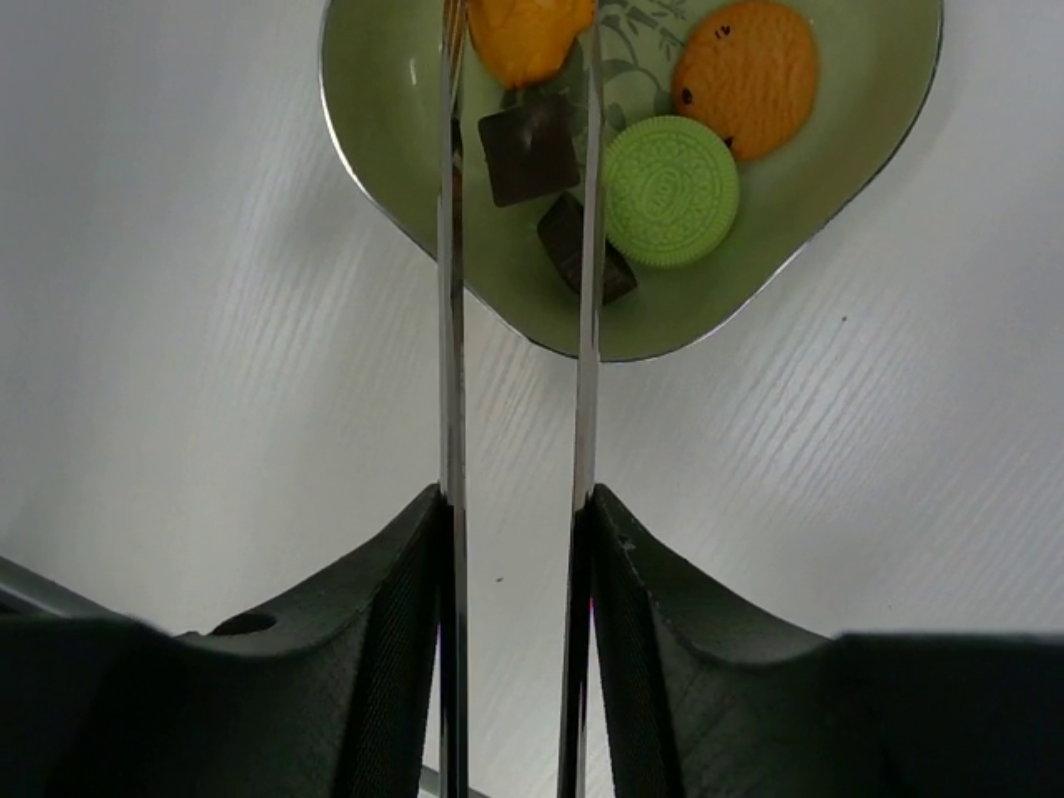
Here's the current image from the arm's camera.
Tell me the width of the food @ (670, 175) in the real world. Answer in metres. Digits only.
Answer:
0.039
